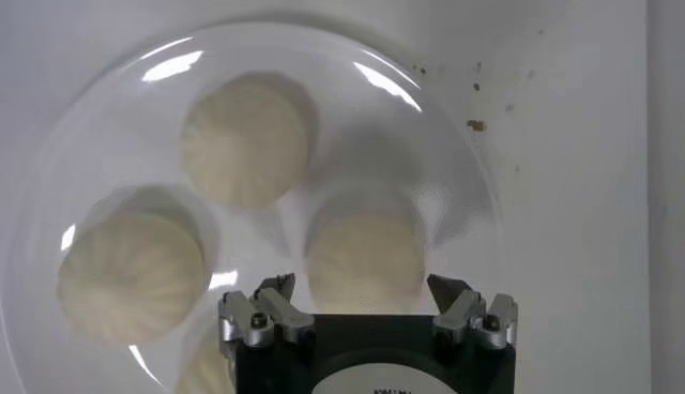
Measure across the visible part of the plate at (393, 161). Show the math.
Physical span ~ 29.7 cm
Opposite edges: (7, 264), (457, 128)
Span in the image = sqrt((457 - 7)**2 + (264 - 128)**2) = 470 px
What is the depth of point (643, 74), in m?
0.289
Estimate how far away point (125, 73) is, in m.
0.214
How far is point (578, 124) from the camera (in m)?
0.282
